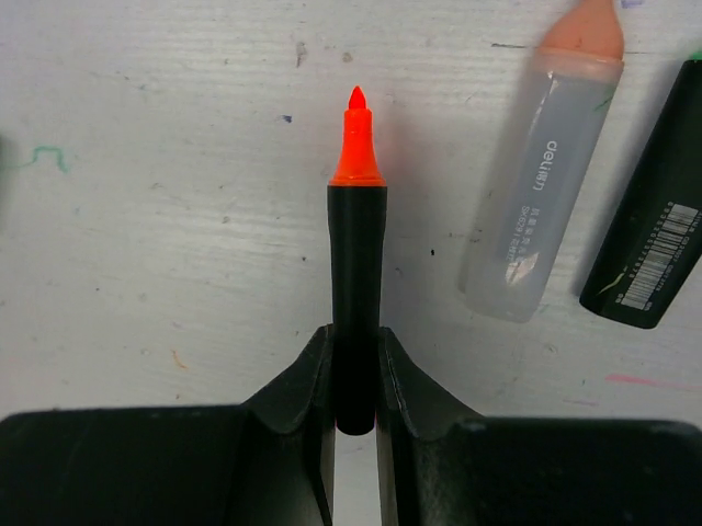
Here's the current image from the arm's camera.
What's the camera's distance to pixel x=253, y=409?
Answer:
Somewhere near 3.2 inches.
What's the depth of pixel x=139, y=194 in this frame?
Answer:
Close to 6.4 inches.
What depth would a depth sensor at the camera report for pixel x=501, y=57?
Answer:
Somewhere near 5.0 inches.
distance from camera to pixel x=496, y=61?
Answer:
Close to 5.0 inches.
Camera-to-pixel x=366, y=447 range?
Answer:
The camera is 6.9 inches from pixel x=366, y=447.
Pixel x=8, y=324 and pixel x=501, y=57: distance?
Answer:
Just about 9.0 inches.
